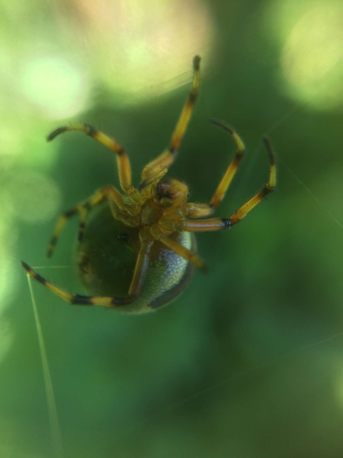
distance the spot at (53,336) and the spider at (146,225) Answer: 1.9 centimeters.
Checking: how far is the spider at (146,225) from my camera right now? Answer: 3.6 centimeters.
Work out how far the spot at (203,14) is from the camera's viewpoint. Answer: 4.0 centimeters.
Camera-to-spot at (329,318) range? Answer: 4.2 centimeters.
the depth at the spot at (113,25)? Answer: 3.9 centimeters.
